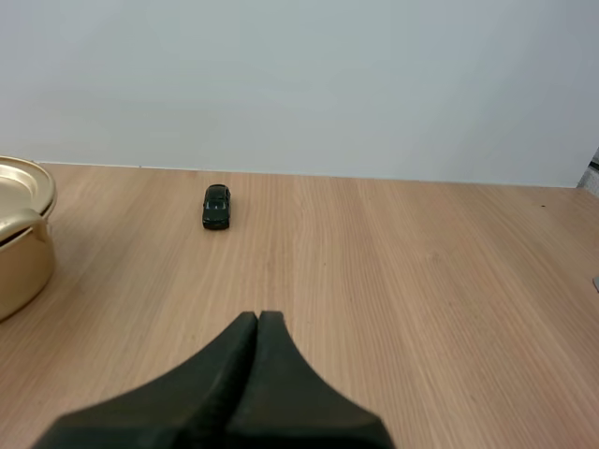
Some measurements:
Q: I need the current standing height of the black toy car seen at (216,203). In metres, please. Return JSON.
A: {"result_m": 0.022}
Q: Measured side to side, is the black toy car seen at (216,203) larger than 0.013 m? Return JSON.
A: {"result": true}
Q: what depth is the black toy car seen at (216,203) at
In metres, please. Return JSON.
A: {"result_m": 0.380}
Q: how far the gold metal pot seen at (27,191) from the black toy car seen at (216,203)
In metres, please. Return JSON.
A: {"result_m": 0.160}
